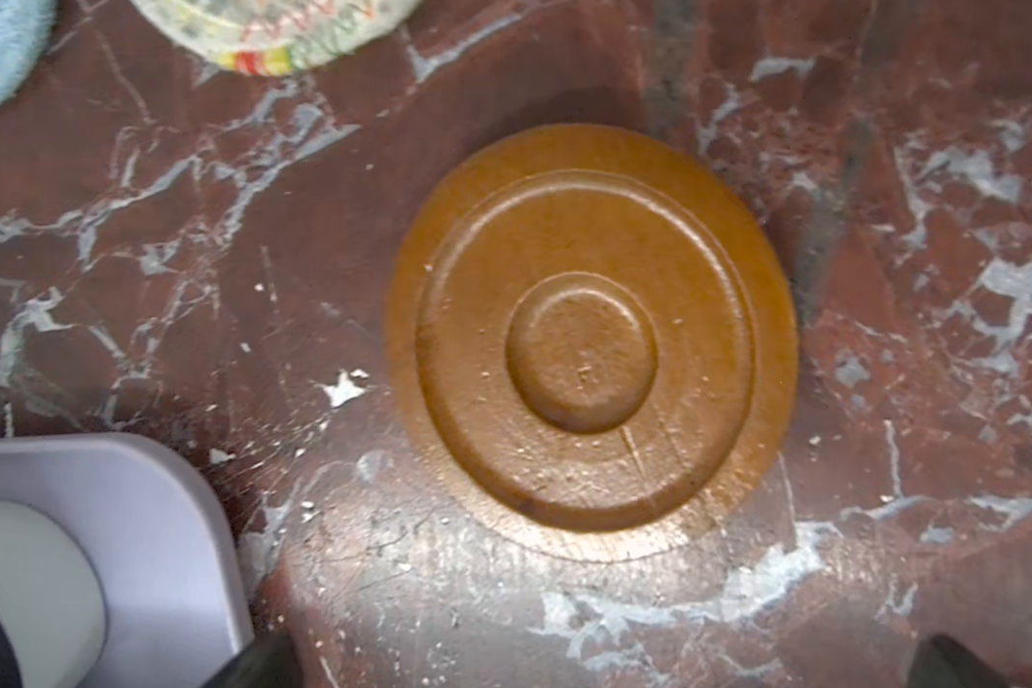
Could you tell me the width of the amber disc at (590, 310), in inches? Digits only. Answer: 4.2
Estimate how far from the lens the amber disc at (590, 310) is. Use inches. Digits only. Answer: 6.9
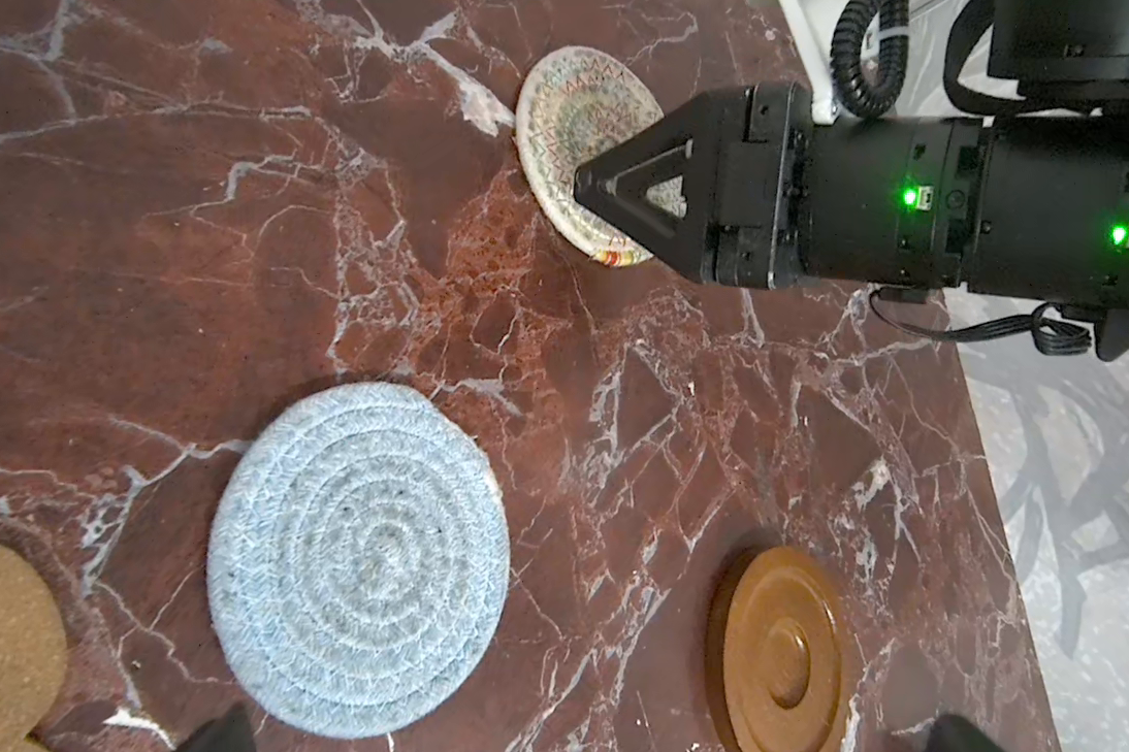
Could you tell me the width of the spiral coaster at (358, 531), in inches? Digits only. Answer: 4.0
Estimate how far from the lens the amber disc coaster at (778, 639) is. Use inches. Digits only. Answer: 14.4
